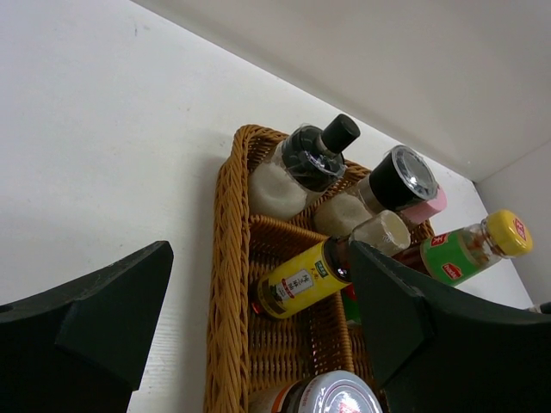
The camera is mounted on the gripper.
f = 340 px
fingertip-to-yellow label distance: 11.5 centimetres.
